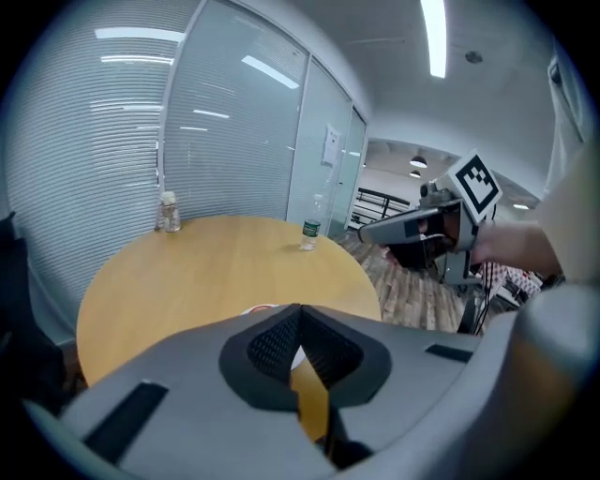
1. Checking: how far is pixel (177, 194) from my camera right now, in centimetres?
Around 64.6cm.
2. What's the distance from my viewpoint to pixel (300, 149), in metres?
Looks like 1.276m.
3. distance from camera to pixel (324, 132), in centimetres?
I'd say 145.5cm.
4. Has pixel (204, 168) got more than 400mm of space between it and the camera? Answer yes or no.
Yes
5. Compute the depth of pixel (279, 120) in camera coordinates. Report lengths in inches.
37.9in, roughly.
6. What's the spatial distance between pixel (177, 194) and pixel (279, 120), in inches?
Roughly 37.6in in a straight line.
